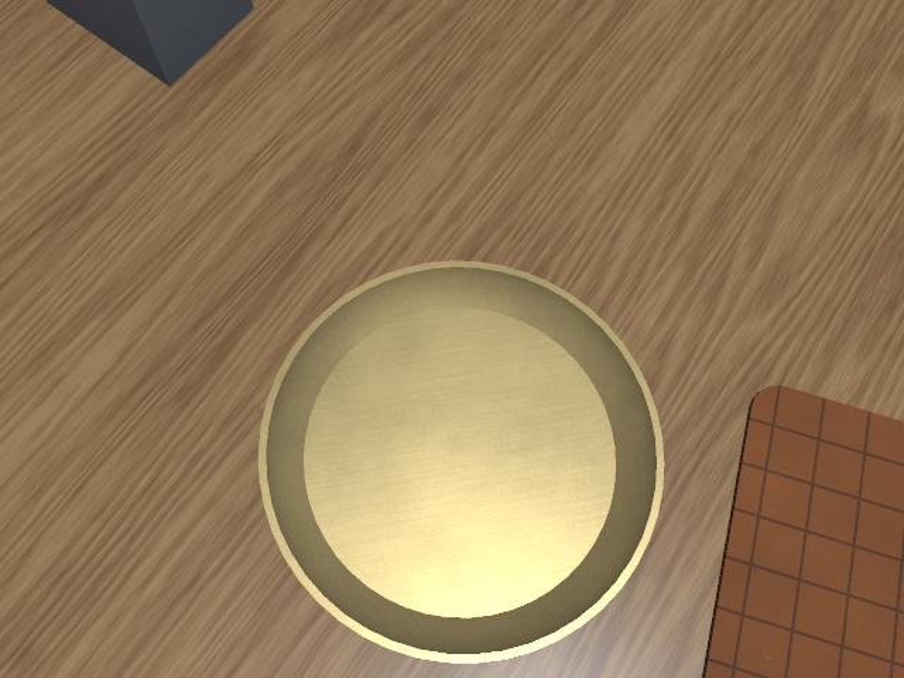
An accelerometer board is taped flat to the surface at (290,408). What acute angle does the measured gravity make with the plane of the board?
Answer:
43 deg.
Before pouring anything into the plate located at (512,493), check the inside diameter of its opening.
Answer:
13 centimetres.
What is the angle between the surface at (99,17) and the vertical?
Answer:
0 deg.
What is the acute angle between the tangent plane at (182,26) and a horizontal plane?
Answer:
90 deg.
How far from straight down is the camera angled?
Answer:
20 deg.
